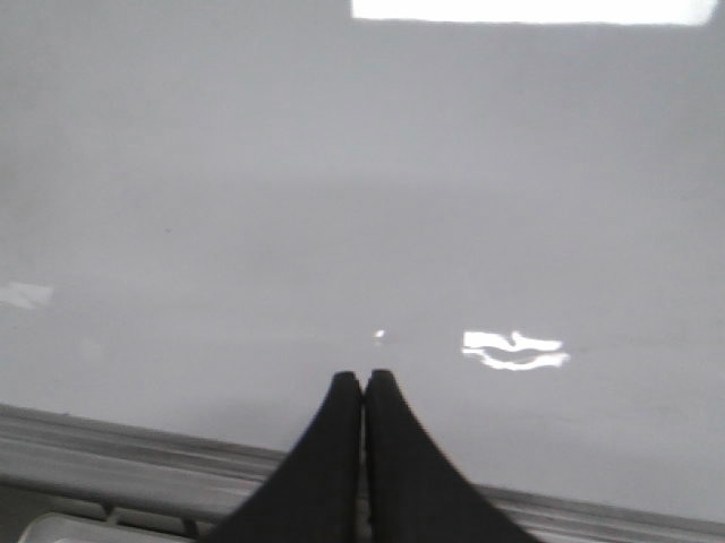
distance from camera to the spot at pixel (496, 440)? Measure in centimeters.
That's 14.6cm.
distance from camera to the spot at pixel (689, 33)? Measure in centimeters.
That's 14.4cm.
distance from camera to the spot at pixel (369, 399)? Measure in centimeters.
That's 10.6cm.
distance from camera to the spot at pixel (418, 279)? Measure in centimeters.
That's 14.9cm.
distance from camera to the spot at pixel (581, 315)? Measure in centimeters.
That's 14.5cm.
